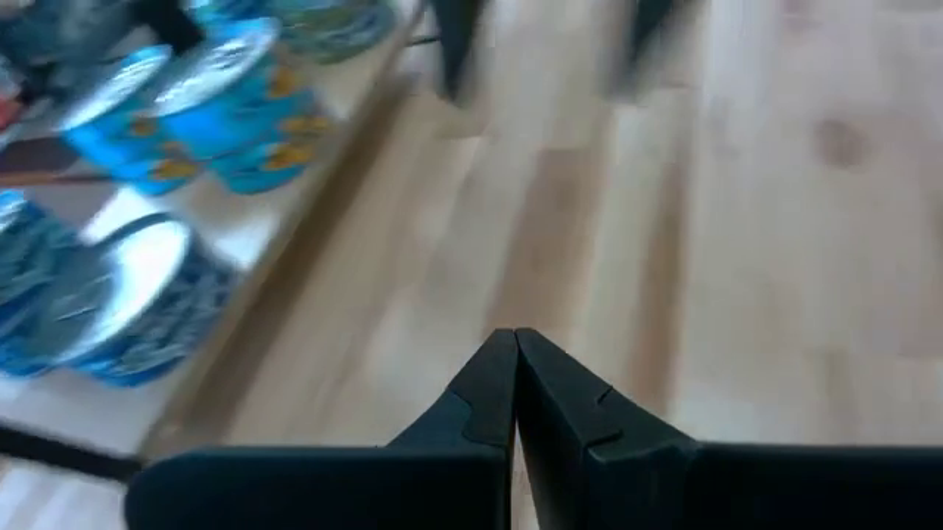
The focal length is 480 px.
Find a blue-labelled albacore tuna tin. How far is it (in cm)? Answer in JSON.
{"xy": [109, 127], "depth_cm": 30.1}
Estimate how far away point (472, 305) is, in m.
0.242
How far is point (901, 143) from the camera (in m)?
0.212
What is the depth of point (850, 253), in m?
0.191
